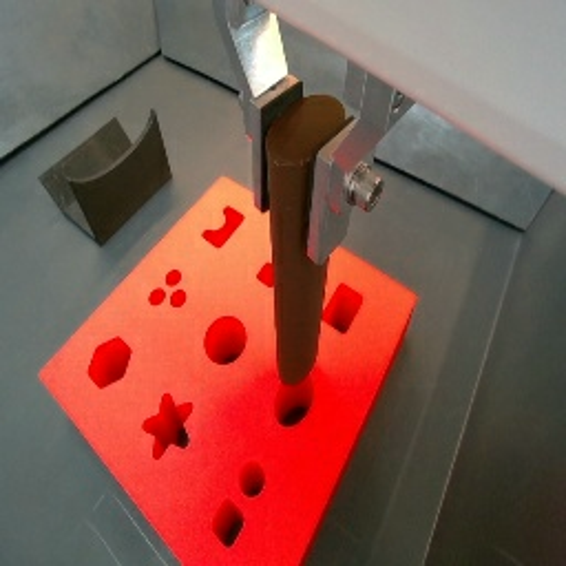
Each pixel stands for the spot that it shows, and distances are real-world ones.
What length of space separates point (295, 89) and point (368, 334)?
0.185 meters

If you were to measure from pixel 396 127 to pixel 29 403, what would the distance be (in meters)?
0.469

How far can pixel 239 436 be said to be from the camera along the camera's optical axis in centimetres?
24.7

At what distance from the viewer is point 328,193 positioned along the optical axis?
117 mm

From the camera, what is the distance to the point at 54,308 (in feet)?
1.225

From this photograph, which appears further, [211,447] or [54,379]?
[54,379]

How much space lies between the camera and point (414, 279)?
0.367m

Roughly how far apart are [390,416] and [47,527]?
28.6 centimetres

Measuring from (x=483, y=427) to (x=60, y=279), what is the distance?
1.430ft

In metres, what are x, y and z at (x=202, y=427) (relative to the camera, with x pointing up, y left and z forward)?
(-0.078, 0.054, 0.251)

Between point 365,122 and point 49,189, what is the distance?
45.5 cm

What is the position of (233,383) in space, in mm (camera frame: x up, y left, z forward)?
(-57, 33, 267)

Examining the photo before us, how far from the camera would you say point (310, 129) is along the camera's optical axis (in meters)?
0.128

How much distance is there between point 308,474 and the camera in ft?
0.763

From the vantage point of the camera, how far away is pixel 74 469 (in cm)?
29.0

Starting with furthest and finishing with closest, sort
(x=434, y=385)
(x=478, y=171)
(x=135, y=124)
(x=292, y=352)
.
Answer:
(x=135, y=124), (x=478, y=171), (x=434, y=385), (x=292, y=352)

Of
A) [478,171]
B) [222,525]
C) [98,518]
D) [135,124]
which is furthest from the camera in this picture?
[135,124]

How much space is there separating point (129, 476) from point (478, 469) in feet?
0.811

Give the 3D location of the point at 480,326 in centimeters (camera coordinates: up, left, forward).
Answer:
(-3.0, -20.0, 33.6)

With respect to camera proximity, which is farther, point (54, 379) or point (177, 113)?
point (177, 113)

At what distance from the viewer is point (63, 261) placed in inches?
15.96

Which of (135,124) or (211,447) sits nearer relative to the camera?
(211,447)

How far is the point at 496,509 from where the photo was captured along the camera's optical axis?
0.698 ft
